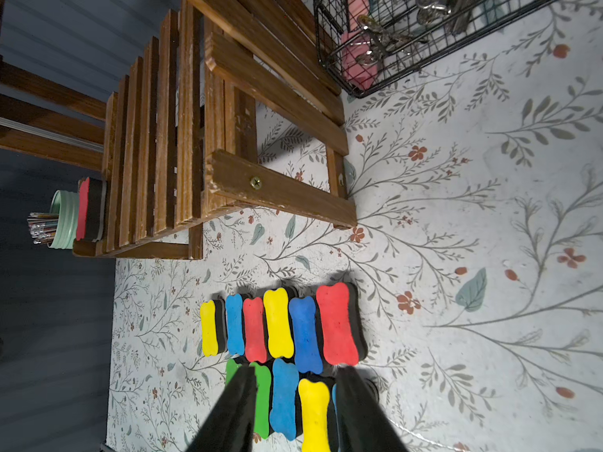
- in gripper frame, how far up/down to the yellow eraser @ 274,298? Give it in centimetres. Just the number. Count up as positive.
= -11.9
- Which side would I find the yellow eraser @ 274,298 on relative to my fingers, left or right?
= left
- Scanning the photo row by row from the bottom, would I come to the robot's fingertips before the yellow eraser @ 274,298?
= yes
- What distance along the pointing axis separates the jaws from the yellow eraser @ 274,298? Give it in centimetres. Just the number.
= 18.1
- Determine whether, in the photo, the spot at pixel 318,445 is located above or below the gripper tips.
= below
